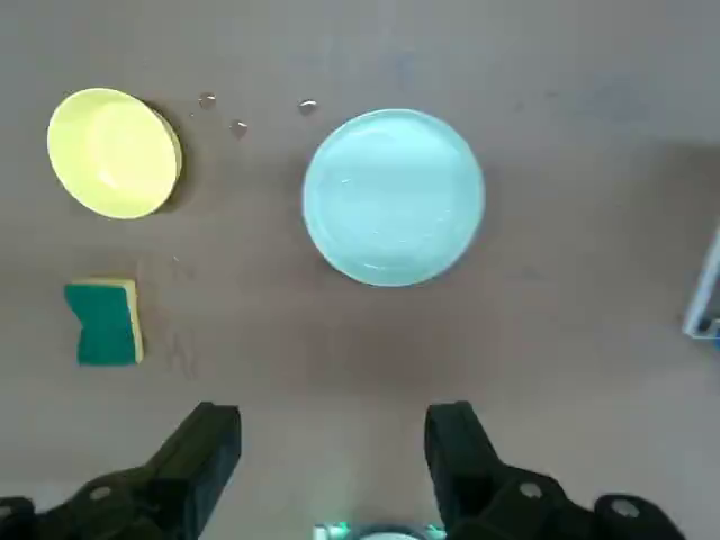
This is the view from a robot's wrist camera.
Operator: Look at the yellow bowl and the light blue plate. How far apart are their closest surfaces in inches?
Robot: 4.6 inches
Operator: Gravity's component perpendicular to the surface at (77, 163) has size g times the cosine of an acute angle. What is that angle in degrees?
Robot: 66 degrees
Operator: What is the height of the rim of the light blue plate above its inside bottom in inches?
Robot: 0.5 inches
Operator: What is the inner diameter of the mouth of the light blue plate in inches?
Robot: 6.7 inches
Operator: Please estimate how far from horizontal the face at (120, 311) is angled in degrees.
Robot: 1 degree
